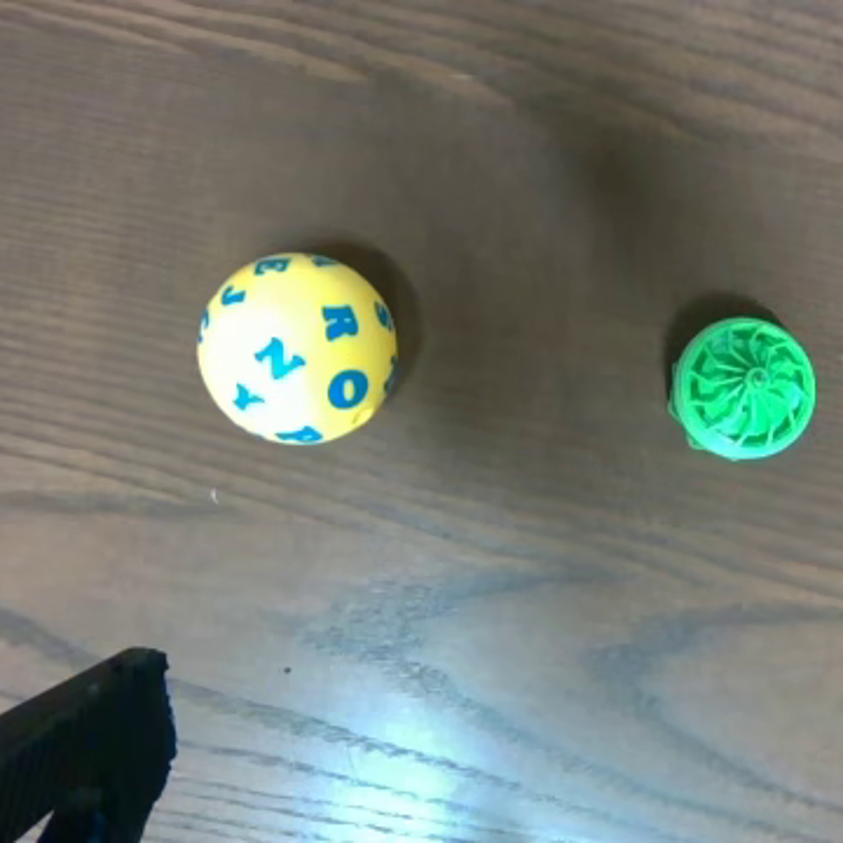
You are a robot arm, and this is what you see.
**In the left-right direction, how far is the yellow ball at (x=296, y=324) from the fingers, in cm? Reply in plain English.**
Measured sideways from the fingers, the position of the yellow ball at (x=296, y=324) is 7 cm left.

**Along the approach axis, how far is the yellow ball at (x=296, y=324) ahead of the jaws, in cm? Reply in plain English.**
Along where the gripper points, the separation between its tips and the yellow ball at (x=296, y=324) is 15 cm.

